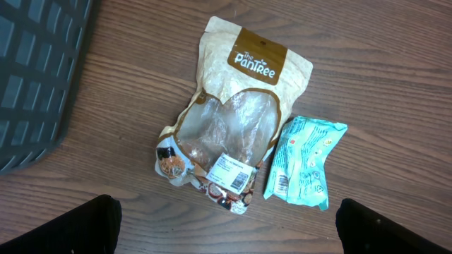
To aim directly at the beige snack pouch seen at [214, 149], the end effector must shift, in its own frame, down.
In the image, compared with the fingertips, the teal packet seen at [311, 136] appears higher.
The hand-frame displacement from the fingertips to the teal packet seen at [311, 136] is 106 mm right, 64 mm down and 181 mm forward.
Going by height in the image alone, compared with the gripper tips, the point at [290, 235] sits lower.
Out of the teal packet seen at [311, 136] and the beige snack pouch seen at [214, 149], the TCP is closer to the beige snack pouch.
